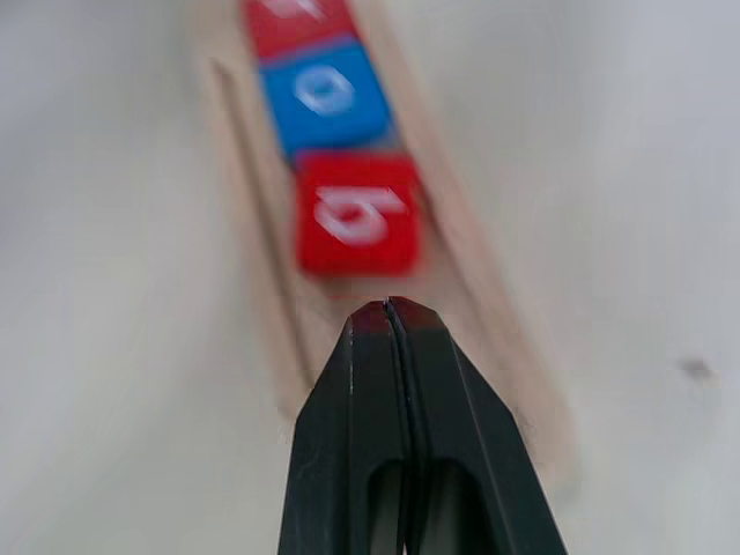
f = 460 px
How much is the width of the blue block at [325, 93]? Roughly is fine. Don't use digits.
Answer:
three centimetres
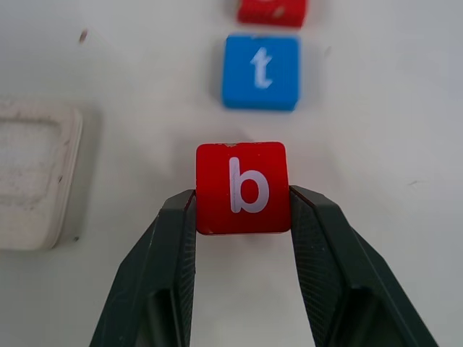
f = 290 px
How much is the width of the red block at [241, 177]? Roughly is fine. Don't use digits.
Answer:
three centimetres
